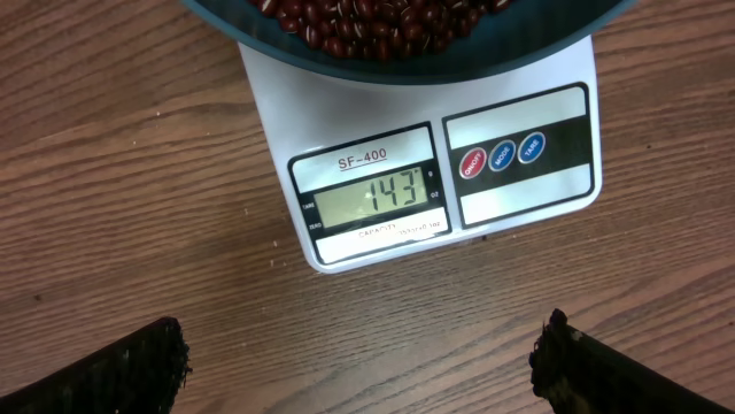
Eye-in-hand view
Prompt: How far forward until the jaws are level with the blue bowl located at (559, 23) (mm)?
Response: About 40 millimeters.

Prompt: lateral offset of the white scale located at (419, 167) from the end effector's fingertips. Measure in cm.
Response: About 2.4 centimeters right.

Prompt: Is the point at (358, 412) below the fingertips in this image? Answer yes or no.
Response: Yes.

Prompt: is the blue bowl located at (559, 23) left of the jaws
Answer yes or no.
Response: no

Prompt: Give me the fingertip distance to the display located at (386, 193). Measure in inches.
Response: Around 3.7 inches to the display located at (386, 193).

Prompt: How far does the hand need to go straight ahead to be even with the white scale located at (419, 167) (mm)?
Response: That'd be 96 millimeters.

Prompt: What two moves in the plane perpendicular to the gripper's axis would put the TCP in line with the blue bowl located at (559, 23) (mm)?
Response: It's 52 millimeters right and 73 millimeters up.

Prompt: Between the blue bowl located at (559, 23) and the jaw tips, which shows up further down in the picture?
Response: In the picture, the jaw tips appear further down.

